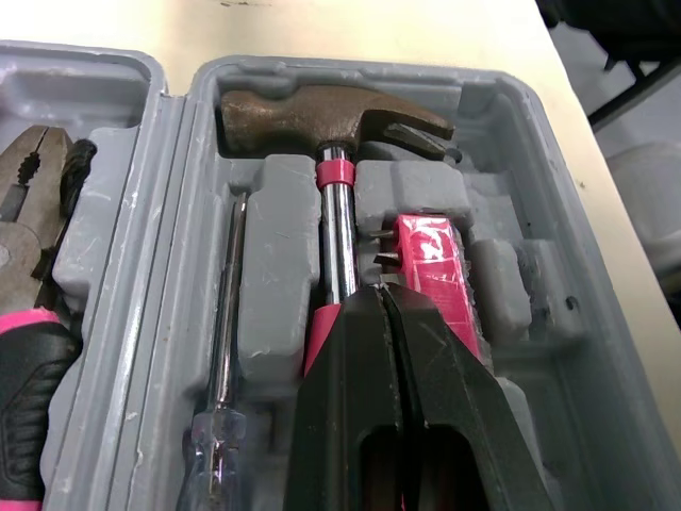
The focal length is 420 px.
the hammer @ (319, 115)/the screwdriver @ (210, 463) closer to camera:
the screwdriver
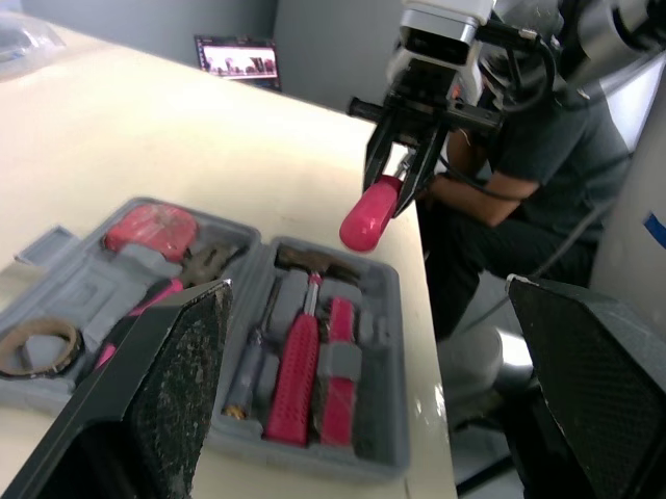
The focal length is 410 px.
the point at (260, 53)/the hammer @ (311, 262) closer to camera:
the hammer @ (311, 262)
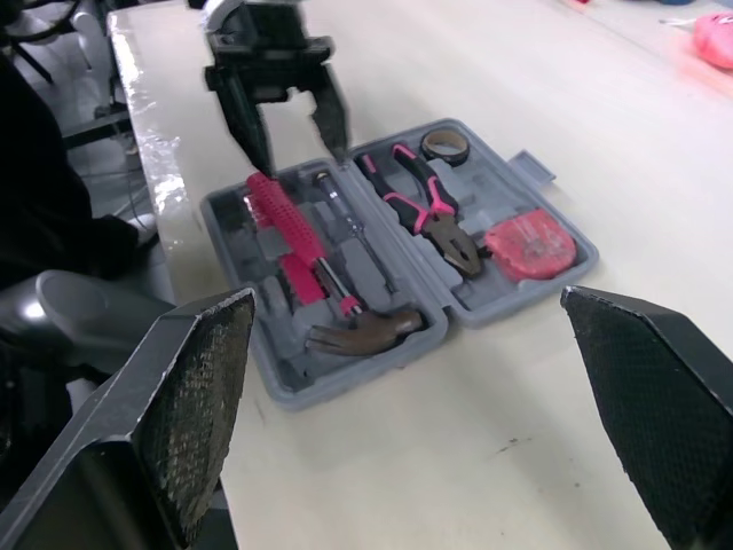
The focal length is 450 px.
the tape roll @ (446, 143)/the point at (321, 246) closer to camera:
the point at (321, 246)
